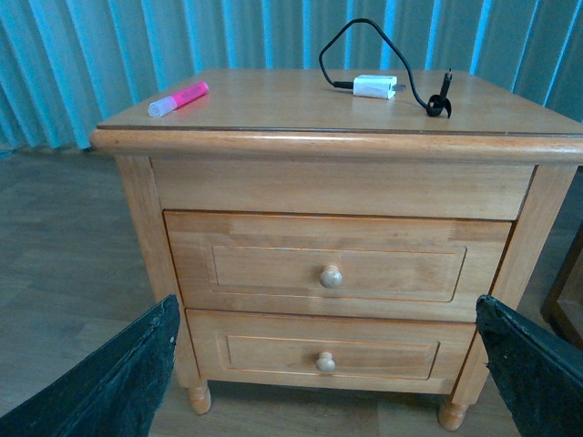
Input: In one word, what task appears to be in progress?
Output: Unclear
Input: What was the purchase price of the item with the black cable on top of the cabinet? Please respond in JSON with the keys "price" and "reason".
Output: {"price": null, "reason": "The purchase price cannot be determined from the photo."}
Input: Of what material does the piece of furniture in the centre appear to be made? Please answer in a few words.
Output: Light-coloured wood
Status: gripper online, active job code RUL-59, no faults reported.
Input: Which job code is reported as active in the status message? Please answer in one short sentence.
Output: The active job code is RUL-59.
Input: For this image, determine the depth of the point at column 514, row 61. Give it in mm. Leave out the unit.
Output: 1174
